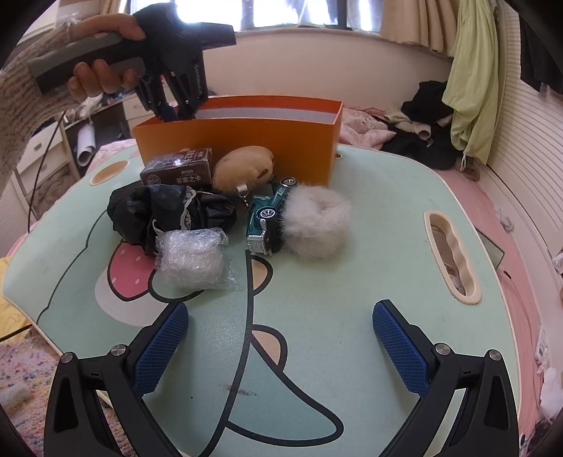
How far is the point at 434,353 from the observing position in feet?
0.189

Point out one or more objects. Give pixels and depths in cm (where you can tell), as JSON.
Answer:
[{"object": "toy car", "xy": [267, 214], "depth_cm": 14.1}, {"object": "dark card box", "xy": [178, 171], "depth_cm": 16.0}, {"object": "tan plush", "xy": [243, 170], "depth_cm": 15.7}, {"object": "black bag", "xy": [163, 211], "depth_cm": 13.3}, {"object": "white fluffy ring", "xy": [317, 221]}]

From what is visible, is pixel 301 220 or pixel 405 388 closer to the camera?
pixel 405 388

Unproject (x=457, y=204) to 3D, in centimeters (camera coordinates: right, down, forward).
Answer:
(20.2, -3.1, 18.8)

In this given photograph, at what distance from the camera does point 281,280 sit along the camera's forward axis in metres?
0.138

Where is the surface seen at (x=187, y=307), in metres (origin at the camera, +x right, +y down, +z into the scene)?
(-0.061, 0.050, 0.124)

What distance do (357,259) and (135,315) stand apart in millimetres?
162

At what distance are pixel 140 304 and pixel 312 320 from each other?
0.385 feet

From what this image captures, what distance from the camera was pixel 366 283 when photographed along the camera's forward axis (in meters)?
0.131

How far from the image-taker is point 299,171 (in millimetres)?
203

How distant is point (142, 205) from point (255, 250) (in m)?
0.092

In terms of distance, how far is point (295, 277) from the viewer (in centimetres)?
13.9

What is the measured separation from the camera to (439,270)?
130mm

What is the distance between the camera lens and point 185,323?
109mm

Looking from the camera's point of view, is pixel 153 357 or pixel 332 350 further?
pixel 332 350

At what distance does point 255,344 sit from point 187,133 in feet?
0.643

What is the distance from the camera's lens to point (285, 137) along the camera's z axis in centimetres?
17.8

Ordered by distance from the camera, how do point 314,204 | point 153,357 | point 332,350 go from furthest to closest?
point 314,204 → point 332,350 → point 153,357
